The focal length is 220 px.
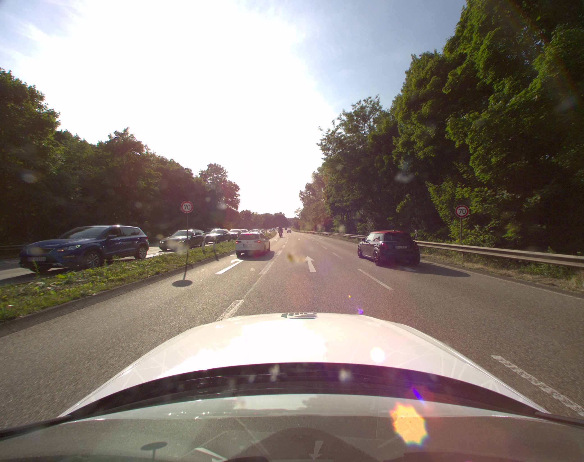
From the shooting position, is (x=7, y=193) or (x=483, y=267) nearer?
(x=483, y=267)

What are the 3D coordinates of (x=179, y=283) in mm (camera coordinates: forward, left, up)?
(6550, 3480, -1597)

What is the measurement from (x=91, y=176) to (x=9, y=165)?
954 cm

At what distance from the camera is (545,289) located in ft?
17.1

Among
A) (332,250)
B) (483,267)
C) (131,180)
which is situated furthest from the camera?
(131,180)

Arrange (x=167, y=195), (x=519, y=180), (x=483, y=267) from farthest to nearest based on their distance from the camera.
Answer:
(x=167, y=195), (x=519, y=180), (x=483, y=267)

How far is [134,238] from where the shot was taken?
973 centimetres

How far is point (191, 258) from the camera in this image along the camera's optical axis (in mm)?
10406

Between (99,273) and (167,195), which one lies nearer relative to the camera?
(99,273)

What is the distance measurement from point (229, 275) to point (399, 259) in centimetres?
597

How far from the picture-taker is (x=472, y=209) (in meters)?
11.8

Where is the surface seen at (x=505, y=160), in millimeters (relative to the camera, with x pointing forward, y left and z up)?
(11351, -10896, 3529)

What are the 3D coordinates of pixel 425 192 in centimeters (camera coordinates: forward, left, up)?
(1737, -1031, 294)

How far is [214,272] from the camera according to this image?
825 centimetres

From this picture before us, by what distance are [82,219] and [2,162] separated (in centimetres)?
1137

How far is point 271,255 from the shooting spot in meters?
13.3

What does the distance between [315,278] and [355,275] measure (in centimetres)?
150

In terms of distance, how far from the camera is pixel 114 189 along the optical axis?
27.8 m

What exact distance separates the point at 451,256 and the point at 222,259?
1171 cm

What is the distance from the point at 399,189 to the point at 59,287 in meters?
21.0

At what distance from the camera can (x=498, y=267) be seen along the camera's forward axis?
26.6ft

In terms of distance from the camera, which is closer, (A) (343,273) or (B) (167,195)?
(A) (343,273)

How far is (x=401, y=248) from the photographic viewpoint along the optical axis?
7914 millimetres
